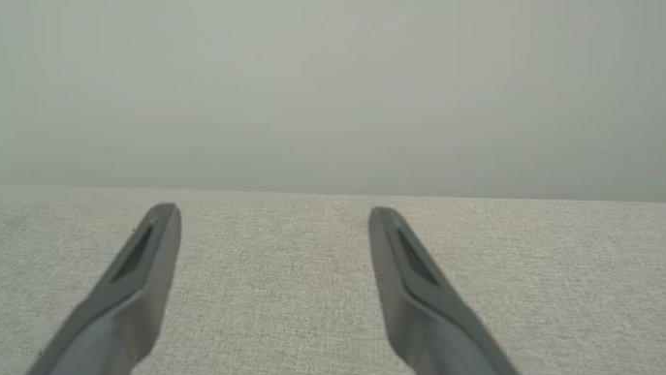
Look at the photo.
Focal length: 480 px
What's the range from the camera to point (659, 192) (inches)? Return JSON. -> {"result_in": 21.7}
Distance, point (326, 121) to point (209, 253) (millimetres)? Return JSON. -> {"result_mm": 258}
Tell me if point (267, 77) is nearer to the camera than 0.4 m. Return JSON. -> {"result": false}
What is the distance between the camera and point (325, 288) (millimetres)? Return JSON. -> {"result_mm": 304}
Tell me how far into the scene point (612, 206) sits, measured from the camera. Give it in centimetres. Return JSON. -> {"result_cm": 40.3}
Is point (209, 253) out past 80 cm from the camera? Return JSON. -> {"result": false}
